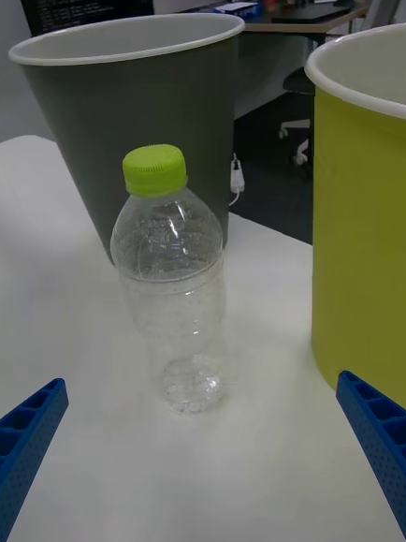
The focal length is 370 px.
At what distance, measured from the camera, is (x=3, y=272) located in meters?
0.46

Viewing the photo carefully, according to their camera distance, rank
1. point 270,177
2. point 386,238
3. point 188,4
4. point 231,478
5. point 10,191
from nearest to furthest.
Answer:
point 386,238 < point 231,478 < point 10,191 < point 188,4 < point 270,177

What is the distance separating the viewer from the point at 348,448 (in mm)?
262

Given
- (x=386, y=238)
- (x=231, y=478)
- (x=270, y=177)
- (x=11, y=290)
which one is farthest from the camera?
(x=270, y=177)

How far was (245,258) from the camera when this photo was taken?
437mm

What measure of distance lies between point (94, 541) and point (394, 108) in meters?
0.29

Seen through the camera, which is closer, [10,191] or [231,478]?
[231,478]

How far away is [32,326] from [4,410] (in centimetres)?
9.7

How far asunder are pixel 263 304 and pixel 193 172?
0.15 meters

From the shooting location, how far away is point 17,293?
0.43 meters

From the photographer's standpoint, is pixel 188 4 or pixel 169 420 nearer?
pixel 169 420

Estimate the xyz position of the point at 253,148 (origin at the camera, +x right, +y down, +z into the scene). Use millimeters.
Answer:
(335, -805, 2431)

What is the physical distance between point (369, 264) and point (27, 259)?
1.392 ft

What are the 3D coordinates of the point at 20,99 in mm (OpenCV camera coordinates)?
(-786, -737, 1584)

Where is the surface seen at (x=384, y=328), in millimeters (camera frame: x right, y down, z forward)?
(104, 33, 209)

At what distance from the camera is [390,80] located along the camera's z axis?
0.26 m

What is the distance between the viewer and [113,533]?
23.5 centimetres

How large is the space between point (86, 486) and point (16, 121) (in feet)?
5.67

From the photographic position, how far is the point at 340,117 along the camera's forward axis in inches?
6.51

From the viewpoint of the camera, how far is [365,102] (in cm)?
14.3

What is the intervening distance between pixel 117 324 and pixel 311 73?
0.28 meters

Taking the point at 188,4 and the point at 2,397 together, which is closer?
the point at 2,397

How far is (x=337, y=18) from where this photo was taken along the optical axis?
1638mm
